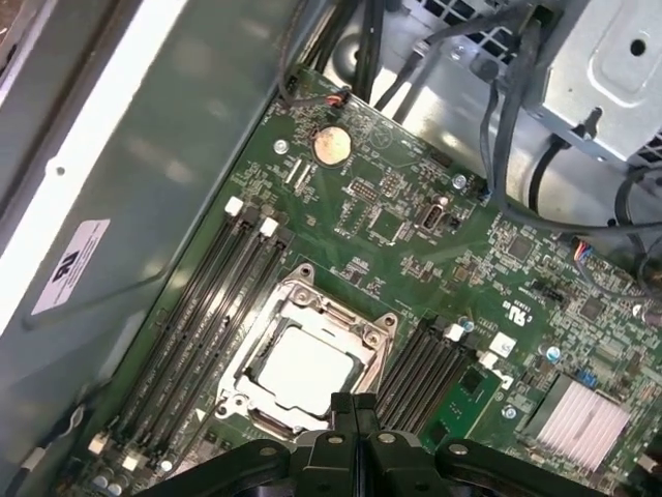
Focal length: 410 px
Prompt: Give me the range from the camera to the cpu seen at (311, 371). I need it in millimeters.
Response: 228

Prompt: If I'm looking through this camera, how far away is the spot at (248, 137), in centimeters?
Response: 22.1

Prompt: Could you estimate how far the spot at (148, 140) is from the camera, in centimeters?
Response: 11.7

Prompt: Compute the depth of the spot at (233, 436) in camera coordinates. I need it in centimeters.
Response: 23.8

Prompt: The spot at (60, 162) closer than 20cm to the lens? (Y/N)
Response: Y

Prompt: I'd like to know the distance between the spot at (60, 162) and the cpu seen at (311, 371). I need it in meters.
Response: 0.177

